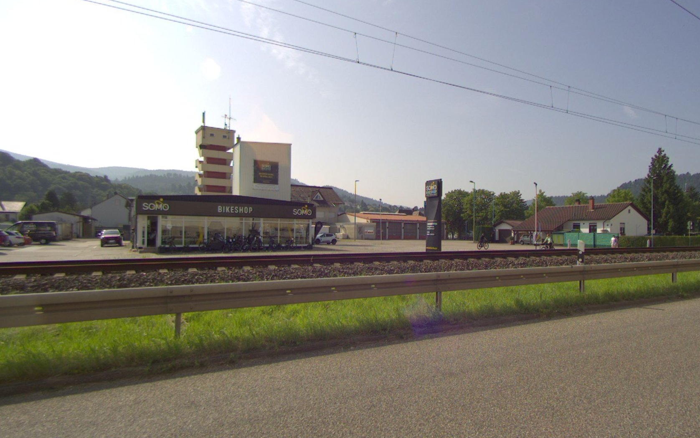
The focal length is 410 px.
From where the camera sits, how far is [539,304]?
23.7ft

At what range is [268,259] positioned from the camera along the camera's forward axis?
35.3 feet

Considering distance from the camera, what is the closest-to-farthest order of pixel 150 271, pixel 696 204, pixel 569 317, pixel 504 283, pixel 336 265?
1. pixel 569 317
2. pixel 504 283
3. pixel 150 271
4. pixel 336 265
5. pixel 696 204

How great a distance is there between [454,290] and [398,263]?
3233 mm

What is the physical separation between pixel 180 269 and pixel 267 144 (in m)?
55.5

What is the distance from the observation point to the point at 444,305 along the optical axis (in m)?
7.03

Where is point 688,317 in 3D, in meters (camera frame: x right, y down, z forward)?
(5.86, 1.65, 6.92)

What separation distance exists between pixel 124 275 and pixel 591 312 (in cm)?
902

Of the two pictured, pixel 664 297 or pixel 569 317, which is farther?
pixel 664 297

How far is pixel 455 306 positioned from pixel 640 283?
5764 millimetres

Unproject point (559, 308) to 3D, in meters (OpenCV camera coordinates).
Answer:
(3.75, 1.54, 7.24)

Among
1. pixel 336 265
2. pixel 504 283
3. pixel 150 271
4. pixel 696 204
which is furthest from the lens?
pixel 696 204

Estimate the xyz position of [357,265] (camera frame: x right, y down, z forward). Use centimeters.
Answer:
(19, 120, 1100)

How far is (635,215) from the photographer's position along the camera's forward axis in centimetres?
5622

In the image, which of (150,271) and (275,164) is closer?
(150,271)

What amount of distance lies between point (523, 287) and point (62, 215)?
85116mm

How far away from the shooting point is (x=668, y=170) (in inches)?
2309

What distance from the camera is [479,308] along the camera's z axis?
6628 millimetres

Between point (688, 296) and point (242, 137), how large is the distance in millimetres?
58286

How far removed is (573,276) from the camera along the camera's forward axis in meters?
8.43

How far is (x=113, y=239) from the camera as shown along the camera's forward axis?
134ft

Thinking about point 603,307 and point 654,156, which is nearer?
point 603,307

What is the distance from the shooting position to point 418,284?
6540 mm
